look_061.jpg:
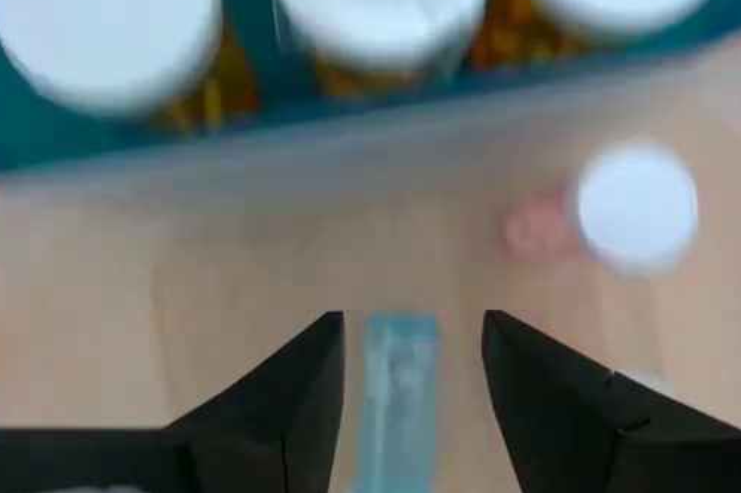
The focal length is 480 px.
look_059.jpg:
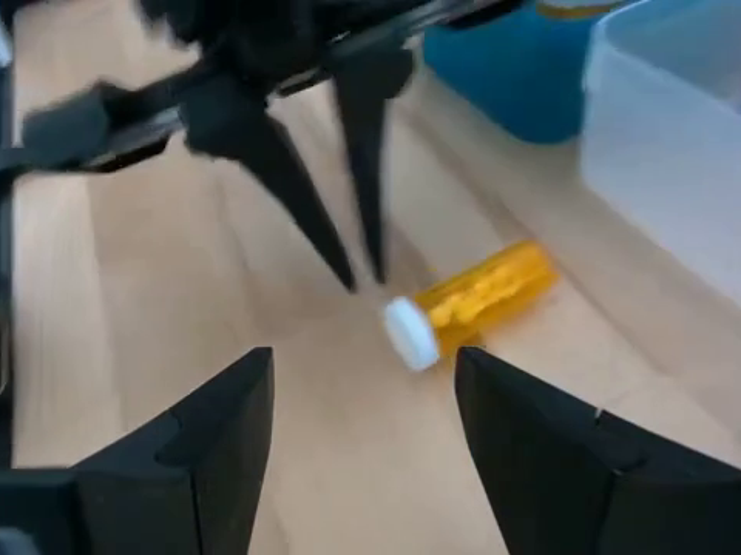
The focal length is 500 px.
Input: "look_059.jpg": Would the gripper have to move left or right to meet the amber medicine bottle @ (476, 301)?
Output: The answer is right.
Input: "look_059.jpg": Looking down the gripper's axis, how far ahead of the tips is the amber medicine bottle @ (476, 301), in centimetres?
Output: About 7.4 cm, forward only.
